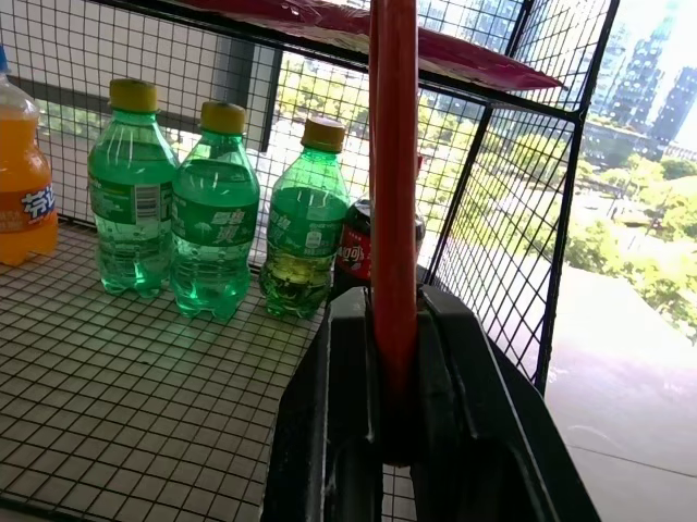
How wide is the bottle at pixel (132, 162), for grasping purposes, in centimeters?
Close to 5 centimeters.
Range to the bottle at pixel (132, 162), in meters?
It's 0.30 meters away.
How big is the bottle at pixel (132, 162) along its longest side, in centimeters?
Roughly 16 centimeters at its longest.
